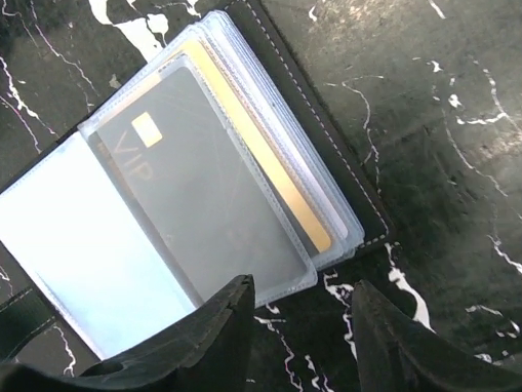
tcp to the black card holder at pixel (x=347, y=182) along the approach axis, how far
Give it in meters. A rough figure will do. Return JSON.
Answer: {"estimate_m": 0.04}
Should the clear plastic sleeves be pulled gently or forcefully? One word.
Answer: Gently
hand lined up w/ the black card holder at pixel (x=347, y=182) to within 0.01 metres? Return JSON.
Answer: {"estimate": false}
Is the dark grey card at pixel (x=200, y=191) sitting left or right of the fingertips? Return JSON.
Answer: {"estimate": "left"}
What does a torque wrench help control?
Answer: How tightly a fastener is turned
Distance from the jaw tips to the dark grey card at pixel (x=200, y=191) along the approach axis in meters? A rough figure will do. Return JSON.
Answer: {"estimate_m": 0.04}
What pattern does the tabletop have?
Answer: White marble-like veins on black
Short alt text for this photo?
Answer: Open card holder on dark marbled surface
